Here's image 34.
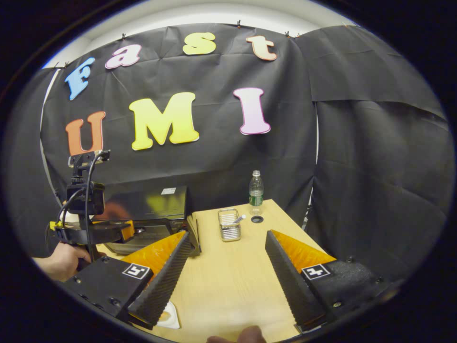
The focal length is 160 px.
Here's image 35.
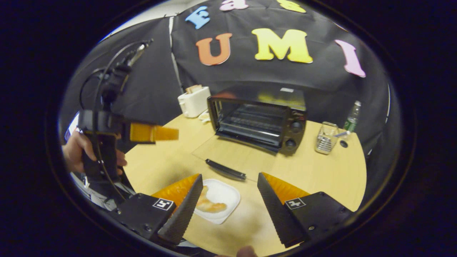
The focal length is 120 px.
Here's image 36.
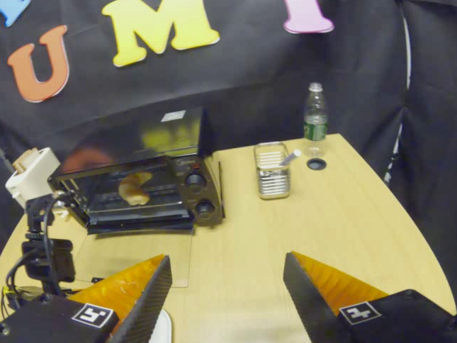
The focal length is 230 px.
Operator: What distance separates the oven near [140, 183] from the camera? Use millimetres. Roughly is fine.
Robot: 518 millimeters
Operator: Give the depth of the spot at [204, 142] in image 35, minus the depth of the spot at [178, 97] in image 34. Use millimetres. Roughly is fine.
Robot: -180 millimeters
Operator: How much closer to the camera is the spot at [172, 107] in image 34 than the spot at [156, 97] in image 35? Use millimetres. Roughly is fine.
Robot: 205 millimeters
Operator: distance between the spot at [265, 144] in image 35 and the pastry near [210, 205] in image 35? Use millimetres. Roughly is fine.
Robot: 290 millimeters
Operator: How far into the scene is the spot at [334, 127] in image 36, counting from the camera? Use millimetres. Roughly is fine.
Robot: 764 millimeters
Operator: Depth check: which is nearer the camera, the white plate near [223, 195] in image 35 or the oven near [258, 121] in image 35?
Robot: the white plate
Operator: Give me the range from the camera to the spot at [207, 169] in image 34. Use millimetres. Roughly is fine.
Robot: 767 millimeters
